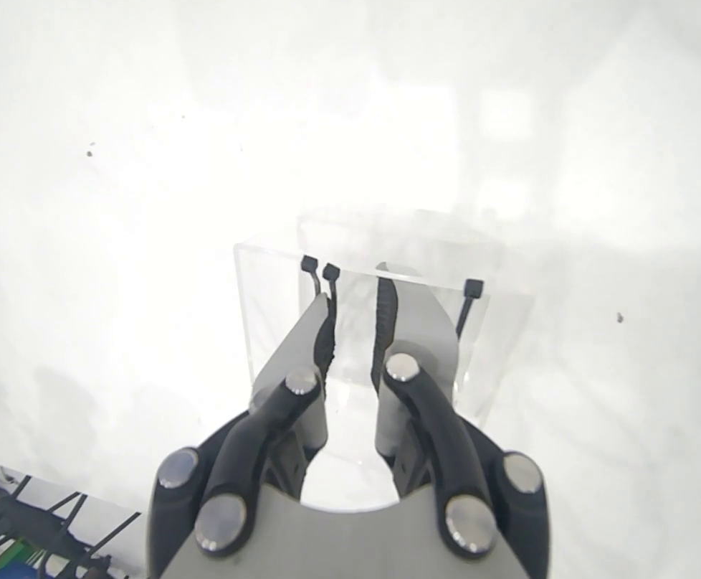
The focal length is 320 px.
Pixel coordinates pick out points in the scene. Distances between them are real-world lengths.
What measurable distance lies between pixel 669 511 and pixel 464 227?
180mm

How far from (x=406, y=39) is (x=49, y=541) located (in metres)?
3.053

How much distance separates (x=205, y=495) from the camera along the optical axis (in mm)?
63

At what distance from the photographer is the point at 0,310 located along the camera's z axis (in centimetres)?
25.4

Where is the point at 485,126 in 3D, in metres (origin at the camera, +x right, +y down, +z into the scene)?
(0.043, -0.052, 0.098)

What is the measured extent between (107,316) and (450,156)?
229 mm

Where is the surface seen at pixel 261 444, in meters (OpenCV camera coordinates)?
(-0.019, 0.034, 0.071)

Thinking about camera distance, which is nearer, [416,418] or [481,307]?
[416,418]

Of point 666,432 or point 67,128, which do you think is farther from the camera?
point 67,128

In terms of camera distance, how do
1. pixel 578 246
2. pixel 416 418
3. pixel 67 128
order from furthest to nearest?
pixel 67 128 → pixel 578 246 → pixel 416 418

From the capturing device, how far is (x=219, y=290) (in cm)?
17.4

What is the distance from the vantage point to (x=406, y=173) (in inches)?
4.47

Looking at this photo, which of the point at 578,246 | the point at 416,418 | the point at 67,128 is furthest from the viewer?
the point at 67,128

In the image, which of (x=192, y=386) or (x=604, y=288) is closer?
(x=604, y=288)

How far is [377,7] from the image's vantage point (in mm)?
94

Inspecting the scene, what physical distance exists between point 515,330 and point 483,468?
0.242 ft

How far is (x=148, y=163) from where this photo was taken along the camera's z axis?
0.489 feet

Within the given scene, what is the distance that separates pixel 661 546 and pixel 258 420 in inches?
9.18

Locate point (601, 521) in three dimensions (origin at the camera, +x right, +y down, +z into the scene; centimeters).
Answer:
(13.8, 12.7, 16.2)

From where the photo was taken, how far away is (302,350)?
0.095 meters

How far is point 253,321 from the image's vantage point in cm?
17.7

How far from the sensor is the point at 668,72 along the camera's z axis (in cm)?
7.8

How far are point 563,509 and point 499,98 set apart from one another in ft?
0.686
